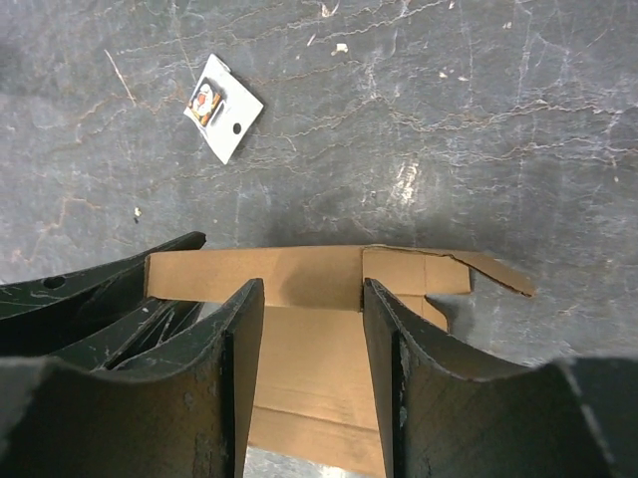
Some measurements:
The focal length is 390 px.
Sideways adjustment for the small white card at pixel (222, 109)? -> Left 6.2 centimeters
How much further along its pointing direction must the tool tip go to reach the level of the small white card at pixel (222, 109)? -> 16.6 centimeters
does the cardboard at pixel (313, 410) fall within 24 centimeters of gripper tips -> Yep
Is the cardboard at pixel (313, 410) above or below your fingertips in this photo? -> Below
